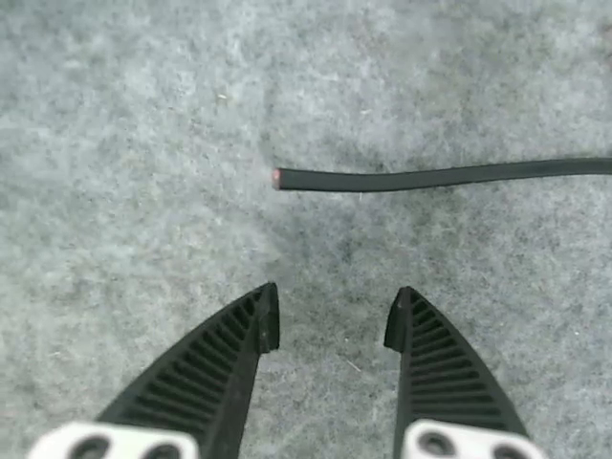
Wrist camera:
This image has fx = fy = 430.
Input: Which is farther out, the point at x=539, y=73 or the point at x=154, y=395? Format: JSON
Output: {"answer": "point at x=539, y=73"}
Input: How far does the point at x=251, y=80 lie from the point of view of this shot? (in centimeters) Format: JSON
Output: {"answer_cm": 13.4}
Input: Check whether the distance from the camera to the point at x=416, y=45 is below 5.7 cm. Format: JSON
Output: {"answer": false}
Input: How much distance separates the camera from the point at x=178, y=281? (in centimeters) Format: JSON
Output: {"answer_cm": 13.3}
